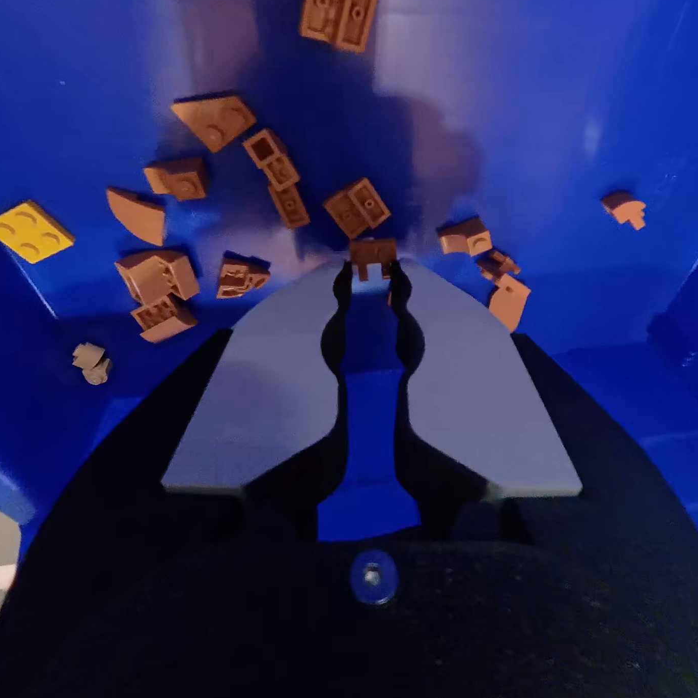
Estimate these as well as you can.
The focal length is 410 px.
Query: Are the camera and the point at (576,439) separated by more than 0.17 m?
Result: No.
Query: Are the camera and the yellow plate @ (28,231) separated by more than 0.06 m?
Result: Yes.
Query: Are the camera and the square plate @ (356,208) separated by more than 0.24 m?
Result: No.
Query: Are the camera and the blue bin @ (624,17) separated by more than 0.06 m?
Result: Yes.
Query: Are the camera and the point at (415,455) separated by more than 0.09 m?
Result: No.
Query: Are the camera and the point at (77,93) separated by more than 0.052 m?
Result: Yes.
